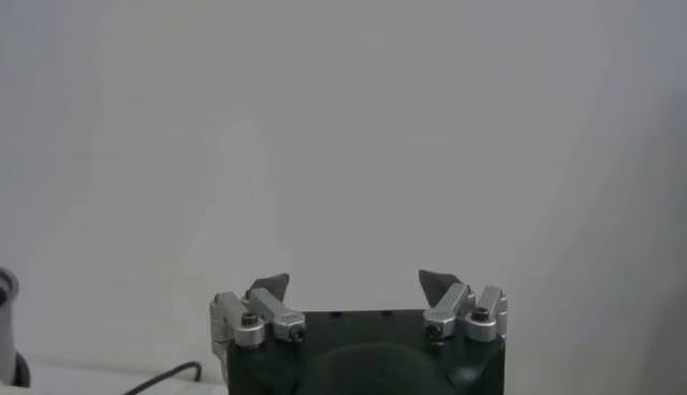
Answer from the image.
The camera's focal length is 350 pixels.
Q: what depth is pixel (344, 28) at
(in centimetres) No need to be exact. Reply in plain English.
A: The distance between the lens and pixel (344, 28) is 41 centimeters.
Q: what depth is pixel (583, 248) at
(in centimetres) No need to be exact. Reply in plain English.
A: The distance between the lens and pixel (583, 248) is 43 centimeters.
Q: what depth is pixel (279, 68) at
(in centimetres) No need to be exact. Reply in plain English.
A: The distance between the lens and pixel (279, 68) is 42 centimeters.
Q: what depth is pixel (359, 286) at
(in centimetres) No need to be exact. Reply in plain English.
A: The distance between the lens and pixel (359, 286) is 45 centimeters.
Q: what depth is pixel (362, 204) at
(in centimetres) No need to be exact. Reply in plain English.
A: The distance between the lens and pixel (362, 204) is 44 centimeters.
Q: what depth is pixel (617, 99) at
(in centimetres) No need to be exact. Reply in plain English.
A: The distance between the lens and pixel (617, 99) is 41 centimeters.
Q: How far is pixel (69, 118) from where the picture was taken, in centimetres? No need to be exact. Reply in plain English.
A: Seen from the camera, pixel (69, 118) lies at a depth of 44 centimeters.
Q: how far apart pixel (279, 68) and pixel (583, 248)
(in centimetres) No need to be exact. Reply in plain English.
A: The segment joining pixel (279, 68) and pixel (583, 248) has a length of 43 centimeters.
